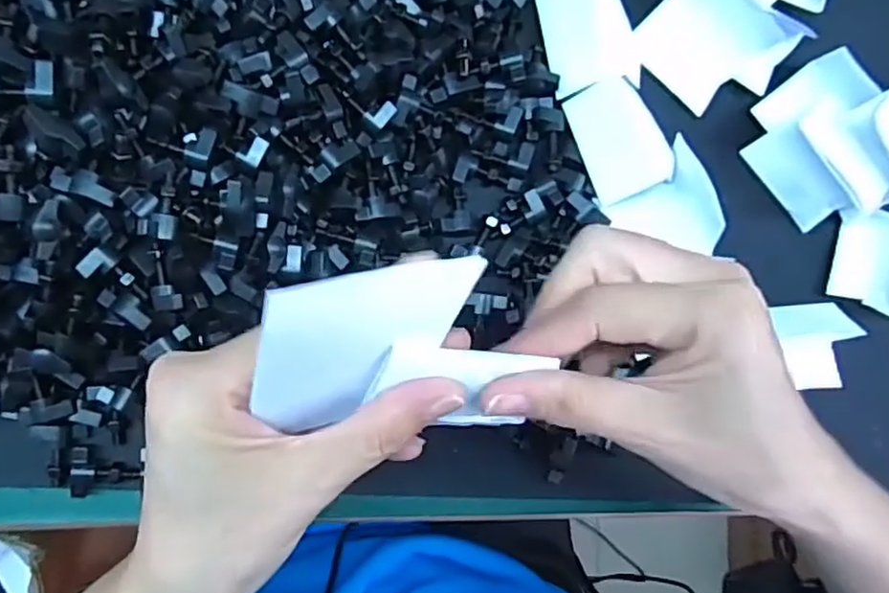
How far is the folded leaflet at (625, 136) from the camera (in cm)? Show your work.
Endpoints: (591, 85), (642, 192)
Physical span ≈ 6.3 cm
Apparent span = sqrt((642 - 591)^2 + (192 - 85)^2) = 119 px
Focal length ≈ 670 px
Distance from the camera = focal length * physical span / apparent span = 670 * 6.3 / 119 = 35.5 cm
